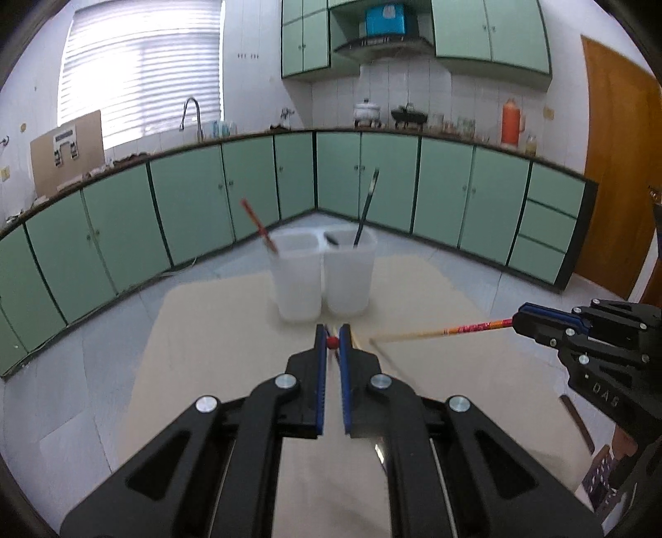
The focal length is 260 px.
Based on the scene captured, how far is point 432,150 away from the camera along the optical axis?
4.600ft

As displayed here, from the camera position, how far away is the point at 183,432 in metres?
0.053

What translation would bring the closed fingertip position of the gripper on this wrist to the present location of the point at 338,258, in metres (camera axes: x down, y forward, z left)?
(-0.052, 0.205, -0.009)

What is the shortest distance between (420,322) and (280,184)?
1781 millimetres

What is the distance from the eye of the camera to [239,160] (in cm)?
150.6

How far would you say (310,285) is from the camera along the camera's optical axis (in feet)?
1.157

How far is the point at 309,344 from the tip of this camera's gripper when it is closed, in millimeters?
225

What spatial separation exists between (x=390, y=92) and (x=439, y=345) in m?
2.327

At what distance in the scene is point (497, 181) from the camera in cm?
120.9

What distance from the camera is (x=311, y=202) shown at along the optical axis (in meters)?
2.241

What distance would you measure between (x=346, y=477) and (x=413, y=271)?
40.4 cm

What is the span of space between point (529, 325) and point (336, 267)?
9.98 inches

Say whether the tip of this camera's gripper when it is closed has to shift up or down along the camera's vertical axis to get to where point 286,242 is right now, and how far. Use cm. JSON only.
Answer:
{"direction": "up", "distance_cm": 7.8}

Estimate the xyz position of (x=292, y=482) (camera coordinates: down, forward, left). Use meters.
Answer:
(0.204, 0.182, 0.038)

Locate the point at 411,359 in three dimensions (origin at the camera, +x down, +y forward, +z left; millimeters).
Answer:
(117, 317, -106)

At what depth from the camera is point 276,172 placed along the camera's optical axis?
181.0cm

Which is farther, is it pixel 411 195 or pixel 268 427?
pixel 411 195

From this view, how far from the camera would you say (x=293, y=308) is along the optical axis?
0.371m

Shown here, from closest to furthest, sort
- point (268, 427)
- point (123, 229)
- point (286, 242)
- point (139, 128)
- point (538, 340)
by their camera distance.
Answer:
point (268, 427) → point (538, 340) → point (286, 242) → point (123, 229) → point (139, 128)

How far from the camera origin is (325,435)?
0.229m

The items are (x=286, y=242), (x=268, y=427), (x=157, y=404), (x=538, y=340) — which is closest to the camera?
(x=268, y=427)

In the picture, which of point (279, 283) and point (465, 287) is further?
point (465, 287)

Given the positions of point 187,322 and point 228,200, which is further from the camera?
point 228,200

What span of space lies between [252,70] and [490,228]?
2383mm

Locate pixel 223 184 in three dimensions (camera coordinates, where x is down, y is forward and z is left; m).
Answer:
(-0.565, 1.479, 0.709)

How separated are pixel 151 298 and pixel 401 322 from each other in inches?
56.61

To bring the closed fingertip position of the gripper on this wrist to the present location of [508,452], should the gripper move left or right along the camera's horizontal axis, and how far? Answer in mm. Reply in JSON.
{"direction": "right", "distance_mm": 48}
